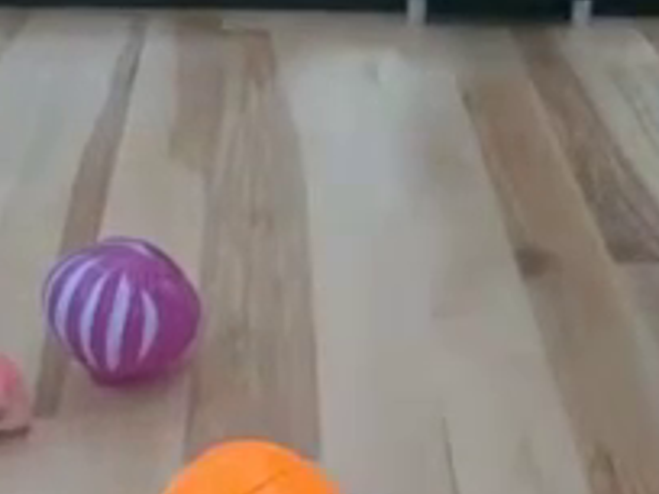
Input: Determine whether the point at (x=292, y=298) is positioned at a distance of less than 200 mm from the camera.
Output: no
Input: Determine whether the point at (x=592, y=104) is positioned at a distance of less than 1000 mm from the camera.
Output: yes
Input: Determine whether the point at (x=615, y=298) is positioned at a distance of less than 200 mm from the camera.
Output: no
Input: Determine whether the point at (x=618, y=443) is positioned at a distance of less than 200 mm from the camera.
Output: no
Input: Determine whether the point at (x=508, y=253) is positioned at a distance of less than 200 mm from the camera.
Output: no
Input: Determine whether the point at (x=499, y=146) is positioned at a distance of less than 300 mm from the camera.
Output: no
